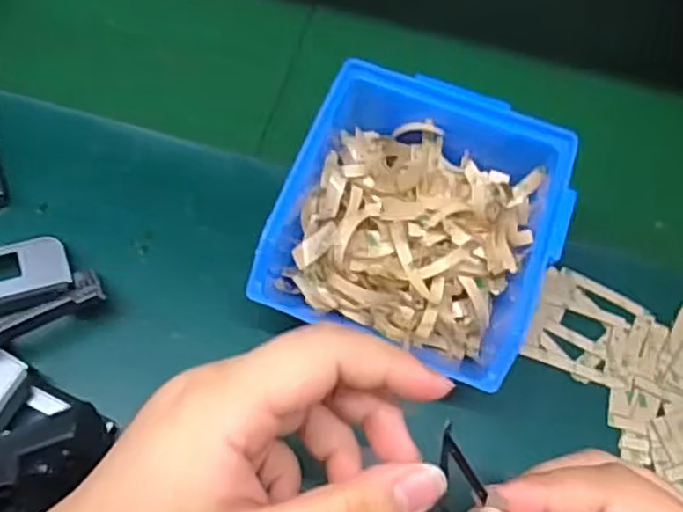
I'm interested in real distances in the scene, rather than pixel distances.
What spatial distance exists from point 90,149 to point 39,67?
90mm

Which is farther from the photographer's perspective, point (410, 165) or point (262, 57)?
point (262, 57)

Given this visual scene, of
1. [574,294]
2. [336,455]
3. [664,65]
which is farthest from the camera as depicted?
[664,65]

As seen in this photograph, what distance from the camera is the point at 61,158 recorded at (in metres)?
0.368

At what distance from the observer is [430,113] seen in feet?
1.168

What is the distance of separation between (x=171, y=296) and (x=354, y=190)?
4.32 inches

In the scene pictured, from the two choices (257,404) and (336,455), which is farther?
(336,455)

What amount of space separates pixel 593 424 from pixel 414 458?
0.491 ft

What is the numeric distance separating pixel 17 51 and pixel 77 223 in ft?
0.462

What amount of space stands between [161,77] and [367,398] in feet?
0.982

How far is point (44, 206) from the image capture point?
356 mm

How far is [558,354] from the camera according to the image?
1.168 feet

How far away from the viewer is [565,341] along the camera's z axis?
14.15 inches

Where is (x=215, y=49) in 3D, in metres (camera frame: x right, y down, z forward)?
(-0.086, -0.139, 0.460)

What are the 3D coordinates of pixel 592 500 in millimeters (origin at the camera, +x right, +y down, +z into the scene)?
(78, 77, 217)

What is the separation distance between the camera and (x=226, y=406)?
0.196 meters

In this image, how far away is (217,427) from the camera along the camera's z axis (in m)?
0.193

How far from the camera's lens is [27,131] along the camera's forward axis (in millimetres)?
371

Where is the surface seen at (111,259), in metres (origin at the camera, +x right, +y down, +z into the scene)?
(-0.122, 0.002, 0.352)

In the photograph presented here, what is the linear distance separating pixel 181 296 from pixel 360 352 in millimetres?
168

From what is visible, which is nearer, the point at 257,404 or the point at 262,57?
the point at 257,404

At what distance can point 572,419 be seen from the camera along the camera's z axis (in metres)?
0.345

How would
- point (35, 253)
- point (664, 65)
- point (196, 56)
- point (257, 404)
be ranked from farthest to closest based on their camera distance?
point (664, 65)
point (196, 56)
point (35, 253)
point (257, 404)
